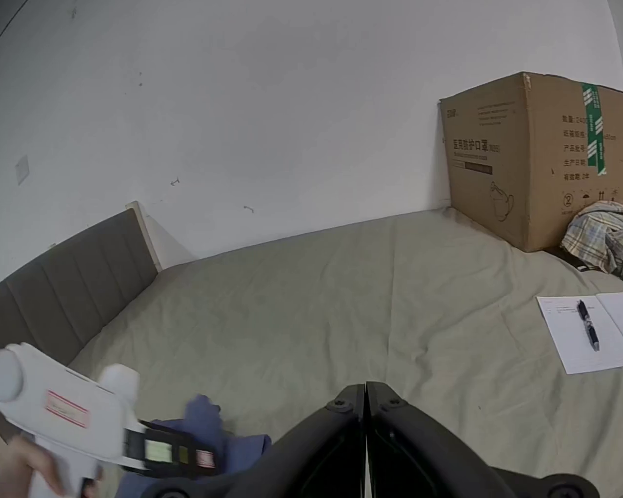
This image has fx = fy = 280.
Give the 3D distance separating the spot at [337, 208] and the spot at [452, 332]. Round it. 86 cm
Give the 3D distance separating the spot at [271, 392] and the spot at [252, 418]. Round it. 6 cm
Give the 3D distance separating the spot at [575, 436] and the spot at [369, 129]. Round it. 117 cm
camera to the spot at [337, 208] distance pls
Round it. 121 cm
